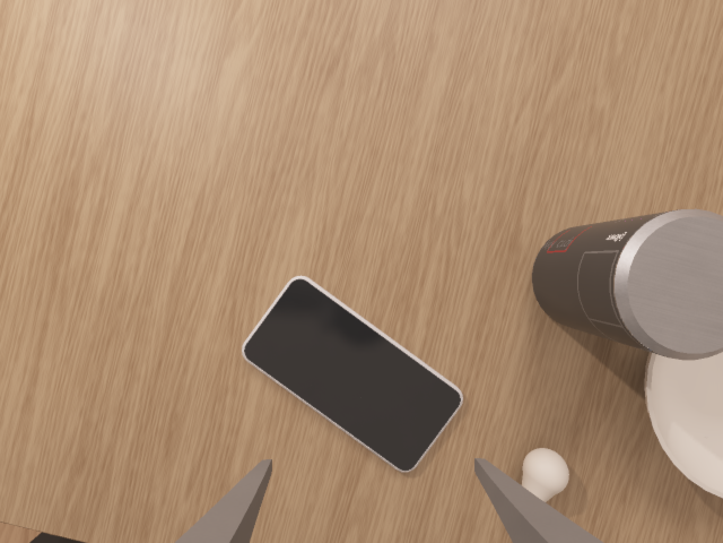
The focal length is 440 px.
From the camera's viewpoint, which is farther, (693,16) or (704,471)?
(693,16)

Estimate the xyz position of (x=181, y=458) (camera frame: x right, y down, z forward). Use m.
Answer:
(-0.131, 0.136, 0.322)

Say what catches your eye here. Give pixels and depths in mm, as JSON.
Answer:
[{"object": "can", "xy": [639, 282], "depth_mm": 212}, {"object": "phone", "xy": [353, 373], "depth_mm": 314}, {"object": "bulb", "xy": [545, 473], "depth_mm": 297}]

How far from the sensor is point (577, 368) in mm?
324

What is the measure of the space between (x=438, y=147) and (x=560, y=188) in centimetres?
9.3

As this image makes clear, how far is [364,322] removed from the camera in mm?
313

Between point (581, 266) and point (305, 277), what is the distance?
175 millimetres

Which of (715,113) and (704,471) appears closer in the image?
(704,471)

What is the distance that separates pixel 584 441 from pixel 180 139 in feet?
1.20

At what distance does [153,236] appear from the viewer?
0.32 m

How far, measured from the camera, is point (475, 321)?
1.057ft

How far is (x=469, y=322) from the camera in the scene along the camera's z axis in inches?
12.68

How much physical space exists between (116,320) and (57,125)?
145 mm

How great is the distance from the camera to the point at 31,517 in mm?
321

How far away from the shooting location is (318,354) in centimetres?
31.3

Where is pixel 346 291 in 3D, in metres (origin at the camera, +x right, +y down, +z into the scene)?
(-0.011, 0.014, 0.321)

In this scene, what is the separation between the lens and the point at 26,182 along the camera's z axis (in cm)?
31.6
